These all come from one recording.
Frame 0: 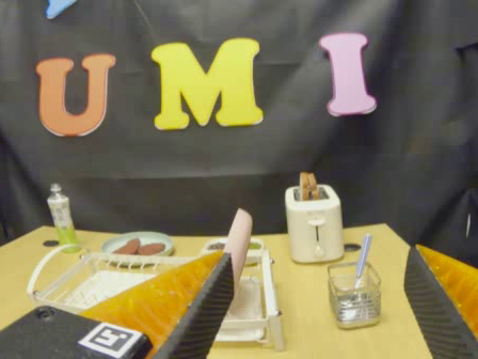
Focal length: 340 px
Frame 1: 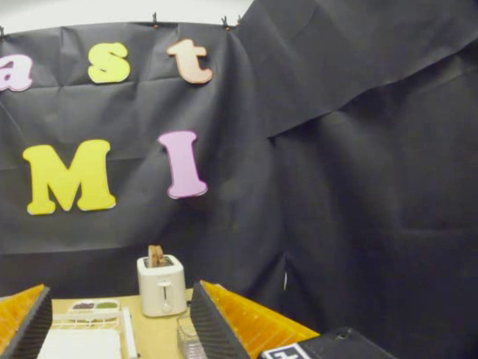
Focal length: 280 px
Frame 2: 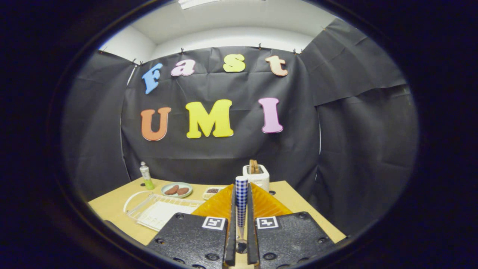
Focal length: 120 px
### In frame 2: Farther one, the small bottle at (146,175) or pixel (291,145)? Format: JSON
{"result": "pixel (291,145)"}

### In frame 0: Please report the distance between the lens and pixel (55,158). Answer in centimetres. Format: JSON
{"result_cm": 112.2}

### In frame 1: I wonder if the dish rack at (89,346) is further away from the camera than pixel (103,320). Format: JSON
{"result": false}

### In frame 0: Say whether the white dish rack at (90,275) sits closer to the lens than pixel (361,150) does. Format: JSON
{"result": true}

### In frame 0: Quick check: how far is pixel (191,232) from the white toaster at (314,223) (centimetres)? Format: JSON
{"result_cm": 52.0}

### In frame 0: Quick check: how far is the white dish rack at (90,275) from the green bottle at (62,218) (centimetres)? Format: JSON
{"result_cm": 25.2}

